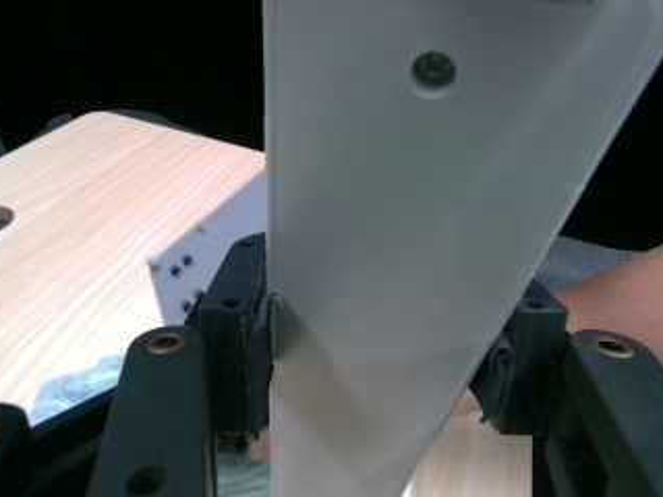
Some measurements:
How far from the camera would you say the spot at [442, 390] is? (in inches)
approx. 3.5 in

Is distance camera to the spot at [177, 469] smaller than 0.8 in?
no

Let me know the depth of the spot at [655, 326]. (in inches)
approx. 9.7 in

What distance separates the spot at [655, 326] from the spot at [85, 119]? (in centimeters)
approx. 66.2 cm

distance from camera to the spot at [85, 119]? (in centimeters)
approx. 60.3 cm

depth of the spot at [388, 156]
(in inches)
approx. 2.5 in

